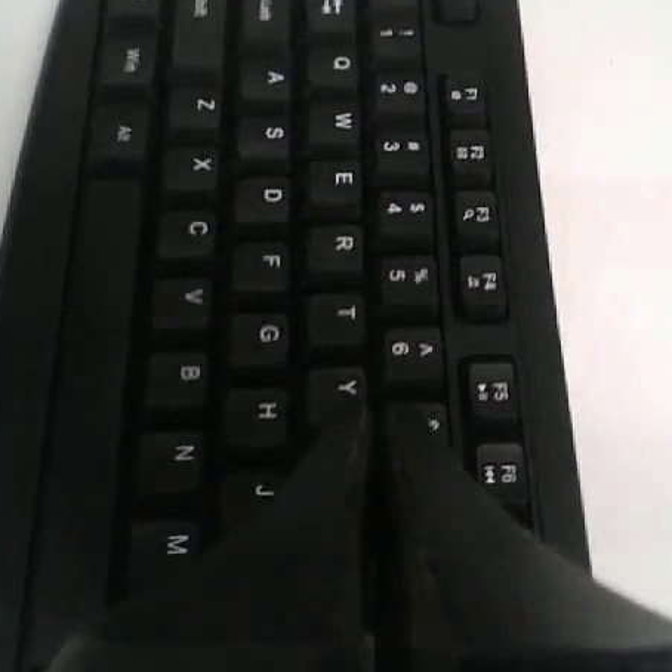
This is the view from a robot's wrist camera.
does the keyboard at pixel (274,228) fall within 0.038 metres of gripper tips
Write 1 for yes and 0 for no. 0
